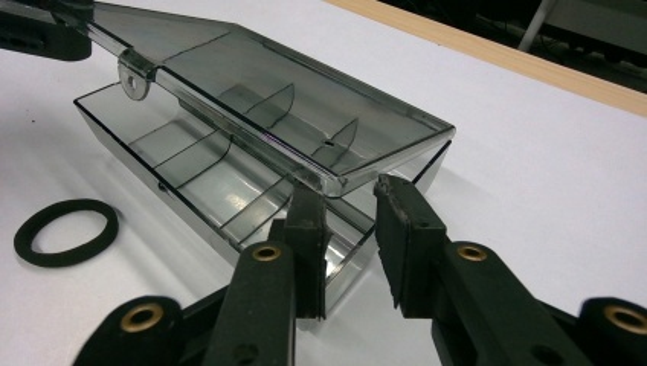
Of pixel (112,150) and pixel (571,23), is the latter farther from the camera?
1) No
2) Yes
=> 2
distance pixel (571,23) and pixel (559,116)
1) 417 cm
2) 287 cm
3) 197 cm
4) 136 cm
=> 4
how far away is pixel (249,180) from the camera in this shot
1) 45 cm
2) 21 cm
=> 2
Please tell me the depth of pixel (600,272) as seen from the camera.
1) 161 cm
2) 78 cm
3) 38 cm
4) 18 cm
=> 4
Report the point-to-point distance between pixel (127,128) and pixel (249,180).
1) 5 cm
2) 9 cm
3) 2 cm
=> 2
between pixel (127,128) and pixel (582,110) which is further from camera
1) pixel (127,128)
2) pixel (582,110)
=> 2
